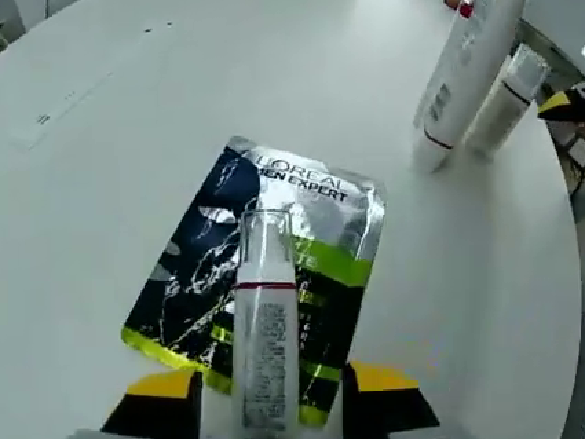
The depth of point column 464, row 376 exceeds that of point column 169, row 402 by 71 mm.
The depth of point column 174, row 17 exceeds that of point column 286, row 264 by 206 mm.
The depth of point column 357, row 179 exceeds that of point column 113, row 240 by 42 mm.
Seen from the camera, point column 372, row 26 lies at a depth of 375 mm.
